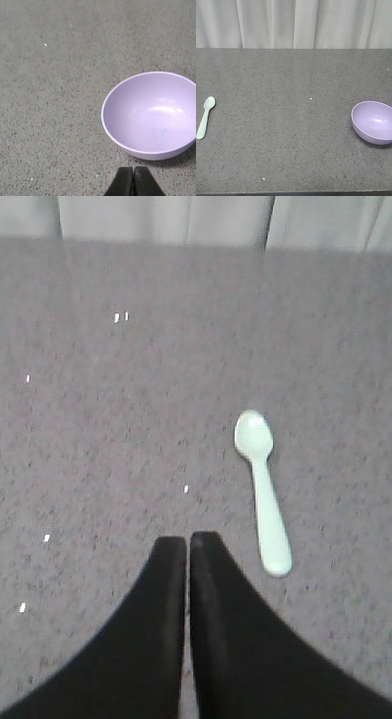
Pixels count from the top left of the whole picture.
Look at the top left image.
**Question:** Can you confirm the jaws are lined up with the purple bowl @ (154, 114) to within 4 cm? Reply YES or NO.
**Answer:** NO

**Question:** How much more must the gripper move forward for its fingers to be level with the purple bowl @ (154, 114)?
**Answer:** 0.257 m

